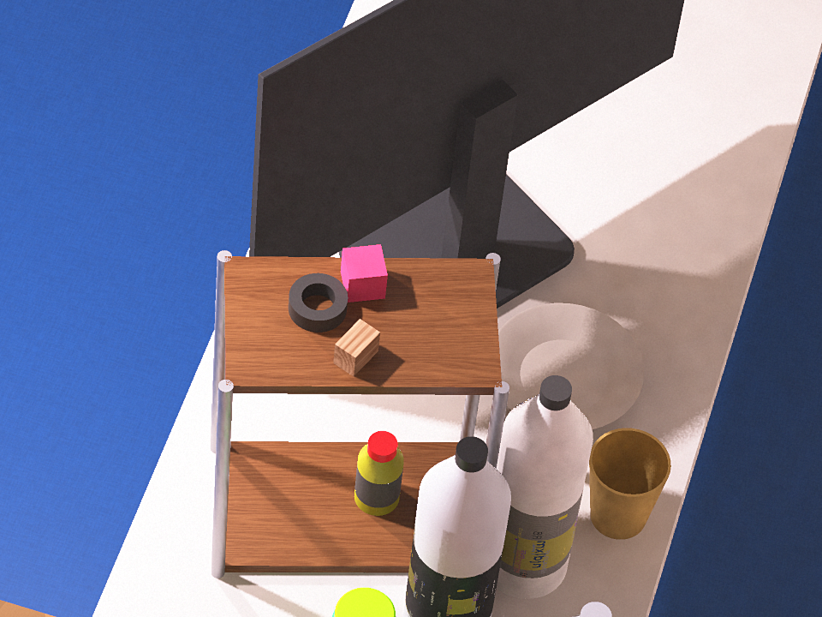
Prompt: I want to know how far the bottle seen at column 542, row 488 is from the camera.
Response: 3.22 m.

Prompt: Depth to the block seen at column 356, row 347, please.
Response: 3.11 m.

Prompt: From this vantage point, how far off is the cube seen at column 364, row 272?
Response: 3.16 m.

